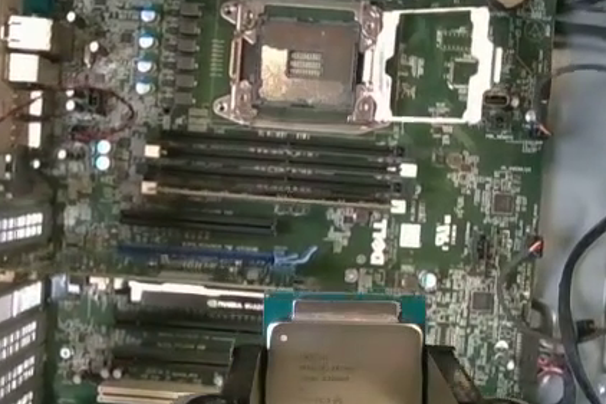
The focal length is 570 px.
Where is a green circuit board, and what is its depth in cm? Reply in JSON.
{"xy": [418, 199], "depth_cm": 33.4}
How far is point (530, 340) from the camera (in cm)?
33.4
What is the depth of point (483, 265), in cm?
33.6
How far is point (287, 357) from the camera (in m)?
0.16
